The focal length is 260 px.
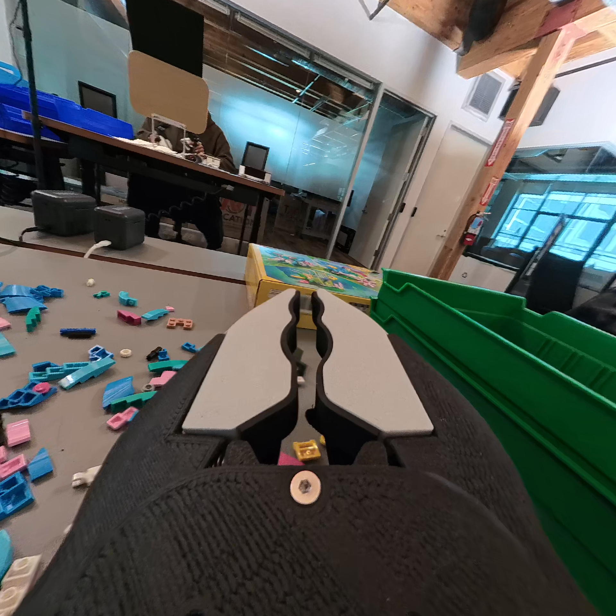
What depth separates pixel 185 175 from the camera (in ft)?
4.856

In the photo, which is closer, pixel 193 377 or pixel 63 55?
pixel 193 377

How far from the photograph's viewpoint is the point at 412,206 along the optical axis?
417.3 centimetres

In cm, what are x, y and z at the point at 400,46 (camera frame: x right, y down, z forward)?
(113.2, -321.1, 317.2)

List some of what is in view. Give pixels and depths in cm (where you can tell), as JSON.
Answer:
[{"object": "grey worktop", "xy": [206, 293], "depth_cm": 37.3}, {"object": "yellow lego box", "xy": [310, 270]}]

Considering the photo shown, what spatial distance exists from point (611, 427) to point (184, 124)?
5.710ft

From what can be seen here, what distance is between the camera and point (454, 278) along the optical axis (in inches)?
161.17

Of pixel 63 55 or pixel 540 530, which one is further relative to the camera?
pixel 63 55

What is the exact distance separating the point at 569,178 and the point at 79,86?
588.7 centimetres

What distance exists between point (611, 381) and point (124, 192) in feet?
14.189

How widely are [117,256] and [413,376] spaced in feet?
1.534

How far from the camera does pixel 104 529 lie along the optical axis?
0.047m

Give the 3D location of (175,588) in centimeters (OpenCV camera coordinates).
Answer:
(-2.0, 4.2, 3.8)

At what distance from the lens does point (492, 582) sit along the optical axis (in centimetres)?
3.9

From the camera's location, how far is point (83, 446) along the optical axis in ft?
0.491

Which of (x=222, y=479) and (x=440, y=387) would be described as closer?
(x=222, y=479)

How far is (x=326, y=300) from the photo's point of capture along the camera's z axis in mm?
115

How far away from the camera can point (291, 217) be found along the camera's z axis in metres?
4.009
